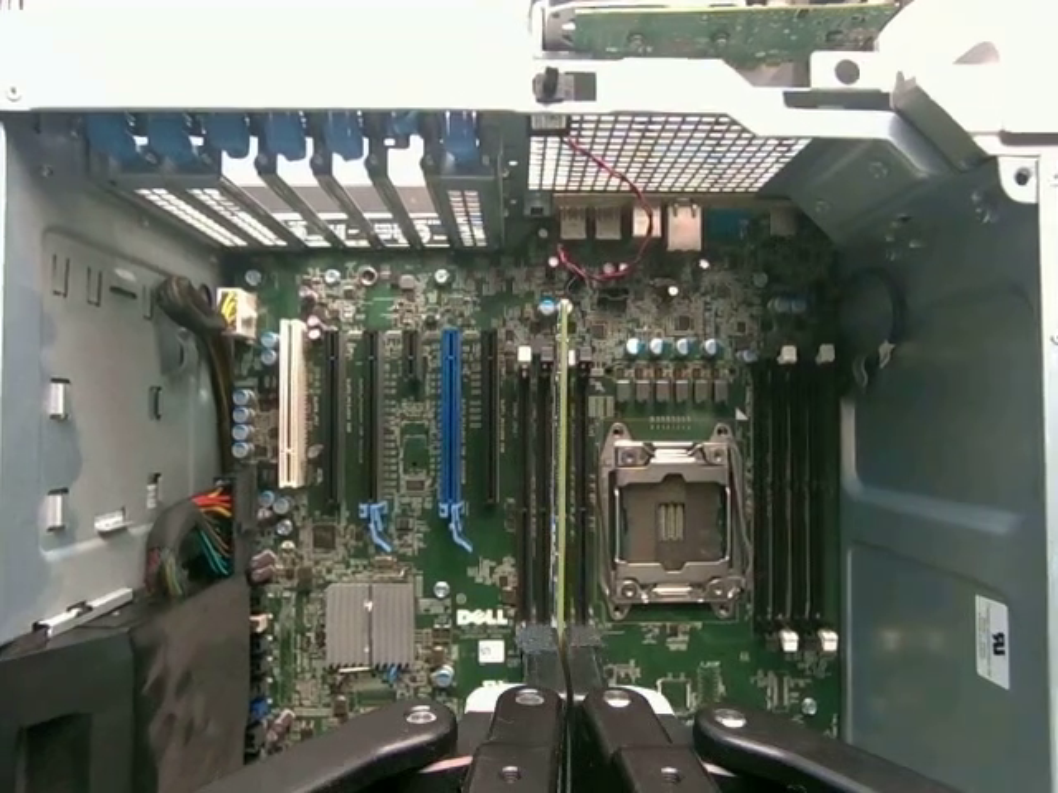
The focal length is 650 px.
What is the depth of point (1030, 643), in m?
0.218
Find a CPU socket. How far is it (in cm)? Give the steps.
Position in the image: (673, 541)
Edge pixels: (674, 441), (674, 603)
Span in the image = 603 - 441 = 162 px
Real span ≈ 8.5 cm
Distance from the camera = focal length × real span / span in the image = 650 × 8.5 / 162 = 34.1 cm
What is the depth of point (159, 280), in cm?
28.8
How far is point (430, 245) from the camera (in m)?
0.340
